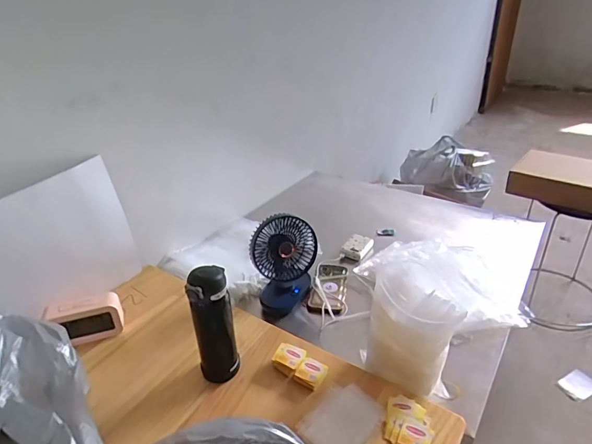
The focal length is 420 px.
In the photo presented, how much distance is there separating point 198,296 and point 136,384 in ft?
0.854

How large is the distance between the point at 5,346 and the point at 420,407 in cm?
66.8

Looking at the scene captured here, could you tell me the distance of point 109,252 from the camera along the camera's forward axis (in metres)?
0.938

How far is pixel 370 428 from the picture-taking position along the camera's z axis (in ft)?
2.091

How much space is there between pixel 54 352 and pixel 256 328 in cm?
35.6

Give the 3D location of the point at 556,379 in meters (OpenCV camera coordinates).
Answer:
(0.822, 0.496, 1.315)

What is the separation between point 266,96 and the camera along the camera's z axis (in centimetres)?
137.1

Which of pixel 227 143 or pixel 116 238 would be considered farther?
pixel 227 143

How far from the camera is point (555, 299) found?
1620 millimetres

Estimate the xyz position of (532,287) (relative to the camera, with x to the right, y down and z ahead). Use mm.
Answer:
(911, 253, 1605)

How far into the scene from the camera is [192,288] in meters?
0.626

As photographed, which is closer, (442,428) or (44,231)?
(442,428)

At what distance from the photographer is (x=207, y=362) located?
71.9cm

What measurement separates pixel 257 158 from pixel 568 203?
3.536ft

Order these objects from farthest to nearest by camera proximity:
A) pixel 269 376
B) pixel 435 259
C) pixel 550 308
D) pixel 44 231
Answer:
pixel 550 308 > pixel 435 259 > pixel 44 231 > pixel 269 376

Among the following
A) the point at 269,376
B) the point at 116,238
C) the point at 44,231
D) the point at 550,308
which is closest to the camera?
the point at 269,376

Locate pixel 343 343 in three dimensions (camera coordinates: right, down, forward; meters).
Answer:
(0.101, 0.258, 0.888)

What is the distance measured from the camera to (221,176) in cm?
155.5

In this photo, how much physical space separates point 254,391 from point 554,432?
0.953 meters

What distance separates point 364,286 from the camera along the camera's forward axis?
1.030m

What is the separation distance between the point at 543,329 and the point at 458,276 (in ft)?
2.185

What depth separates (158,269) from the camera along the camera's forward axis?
104.3cm
